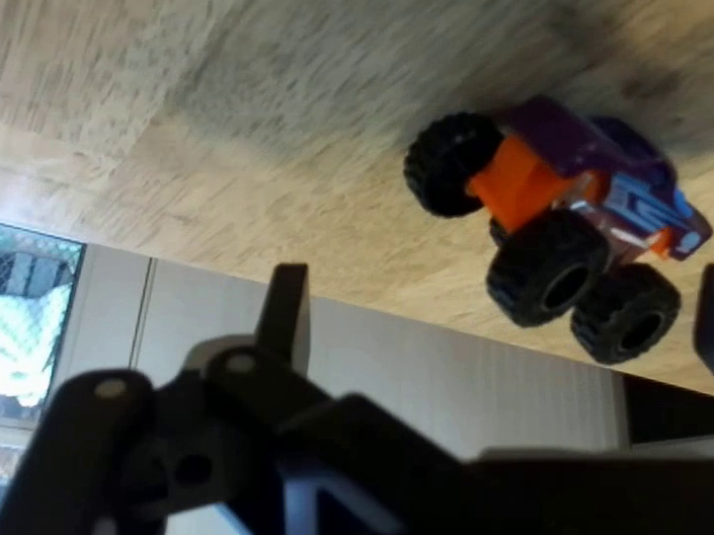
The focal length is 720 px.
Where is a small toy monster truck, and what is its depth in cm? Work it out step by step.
Location: (569, 178)
Edges: (495, 117), (662, 337)
Span in the image = √((662 - 495)² + (337 - 117)²) = 276 px
Real span ≈ 6.9 cm
Depth = focal length · real span / span in the image = 720 · 6.9 / 276 = 18.0 cm
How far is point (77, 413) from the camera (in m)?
0.101
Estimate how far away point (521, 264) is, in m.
0.161
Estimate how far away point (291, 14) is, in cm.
15.6
